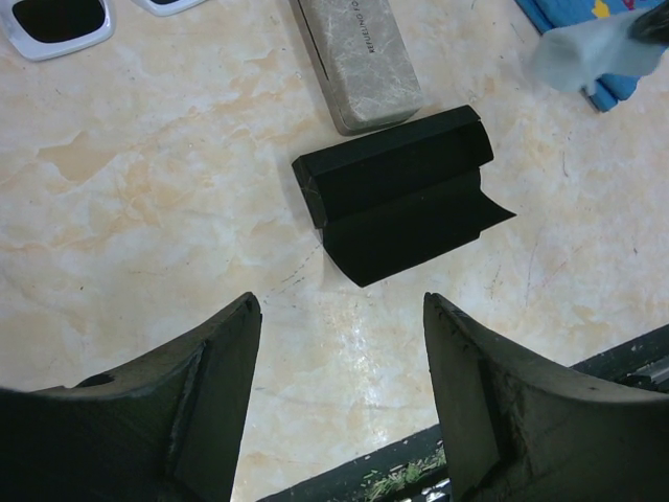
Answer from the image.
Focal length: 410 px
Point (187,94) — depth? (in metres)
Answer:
0.29 metres
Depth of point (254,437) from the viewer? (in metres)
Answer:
0.27 metres
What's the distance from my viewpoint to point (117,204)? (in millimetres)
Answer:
260 millimetres
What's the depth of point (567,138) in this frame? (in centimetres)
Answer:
42 centimetres
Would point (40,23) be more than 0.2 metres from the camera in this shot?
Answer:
yes
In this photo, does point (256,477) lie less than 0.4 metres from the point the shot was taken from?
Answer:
yes
